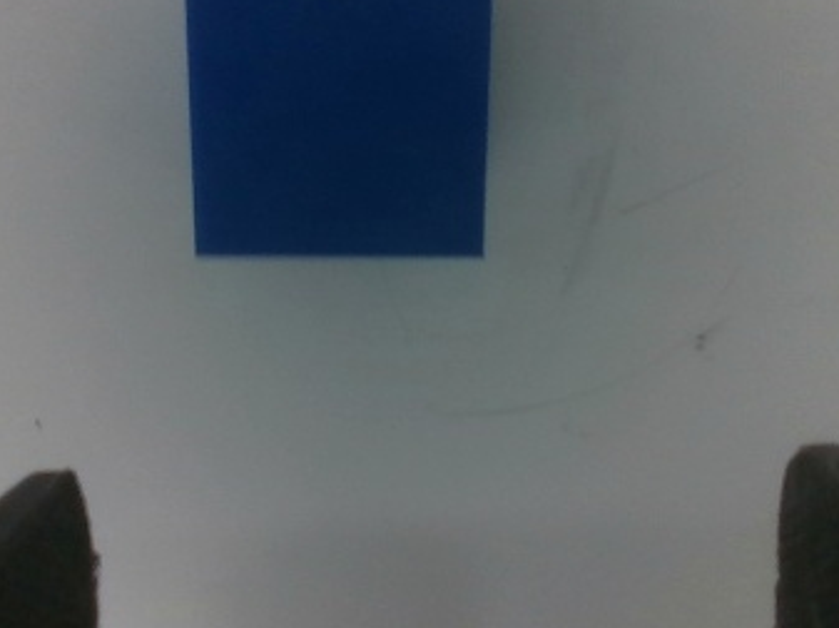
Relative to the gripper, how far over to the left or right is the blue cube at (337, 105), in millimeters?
left: 16 millimeters
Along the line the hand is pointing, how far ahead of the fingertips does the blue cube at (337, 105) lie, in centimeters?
9.4 centimeters
